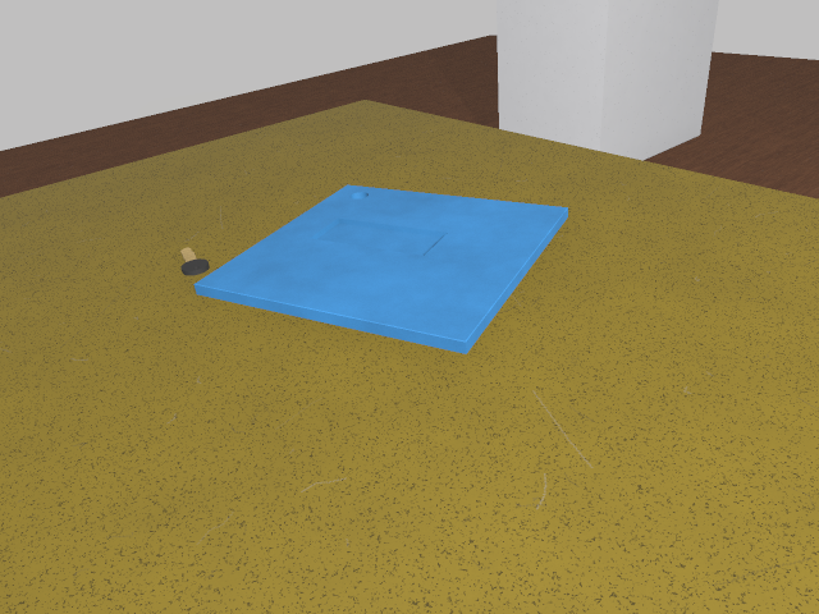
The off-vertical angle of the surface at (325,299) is 90 degrees.
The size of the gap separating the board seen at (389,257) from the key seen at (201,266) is 1.9 cm.
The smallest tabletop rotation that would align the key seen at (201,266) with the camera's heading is 33 degrees.
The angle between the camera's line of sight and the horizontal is 31 degrees.
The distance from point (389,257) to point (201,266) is 13.9 cm.
